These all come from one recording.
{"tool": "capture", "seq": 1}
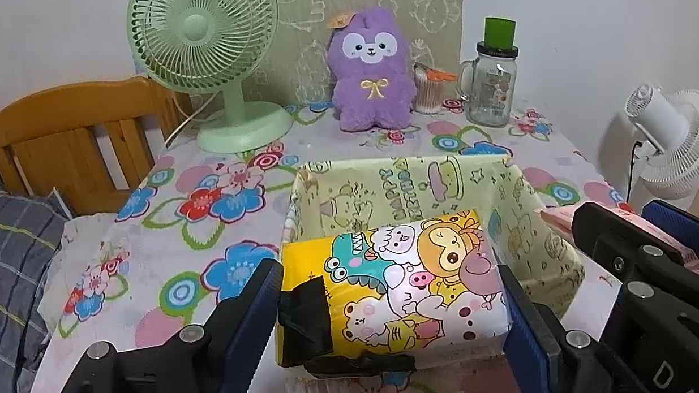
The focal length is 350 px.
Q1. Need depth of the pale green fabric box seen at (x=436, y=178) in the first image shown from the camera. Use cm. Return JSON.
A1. {"result_cm": 31.2}

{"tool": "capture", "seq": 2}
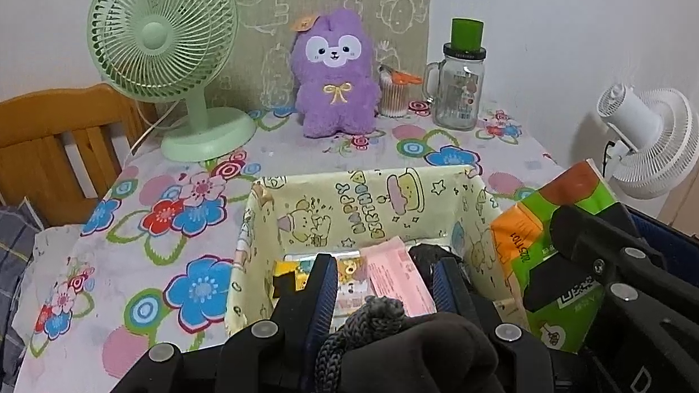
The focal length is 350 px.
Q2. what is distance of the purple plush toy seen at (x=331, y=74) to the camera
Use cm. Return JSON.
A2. {"result_cm": 52.3}

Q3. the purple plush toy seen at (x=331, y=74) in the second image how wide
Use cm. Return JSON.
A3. {"result_cm": 12.8}

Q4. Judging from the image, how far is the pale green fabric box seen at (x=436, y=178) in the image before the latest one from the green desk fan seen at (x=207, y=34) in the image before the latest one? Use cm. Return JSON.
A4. {"result_cm": 32.9}

